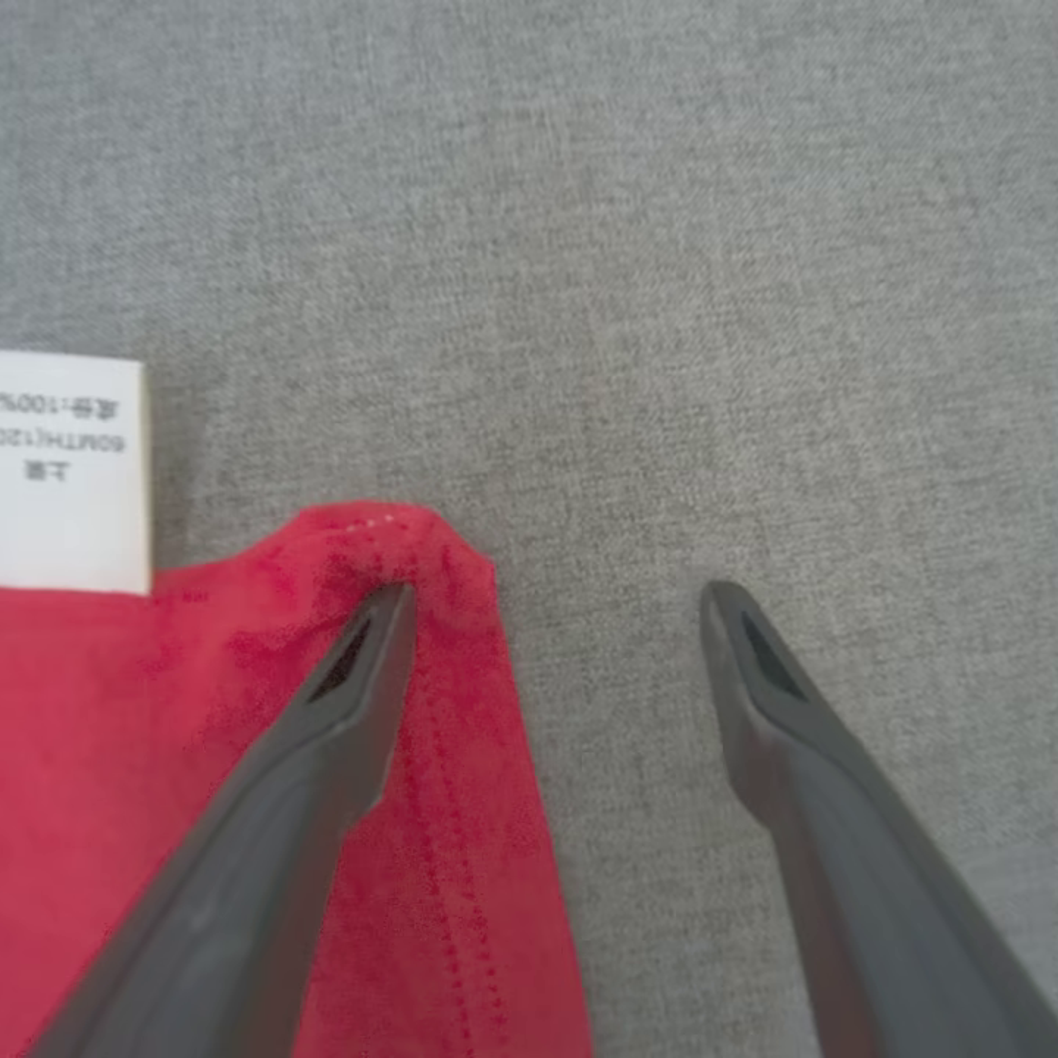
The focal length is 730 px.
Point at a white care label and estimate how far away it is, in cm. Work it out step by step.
Pixel: (43, 409)
Endpoints: (42, 588), (50, 353)
Span in the image = sqrt((50 - 42)^2 + (588 - 353)^2) = 235 px
Real span ≈ 3.3 cm
Depth = focal length * real span / span in the image = 730 * 3.3 / 235 = 10.3 cm
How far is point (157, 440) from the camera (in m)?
0.11
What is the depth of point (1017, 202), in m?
0.12
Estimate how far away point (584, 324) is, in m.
0.11
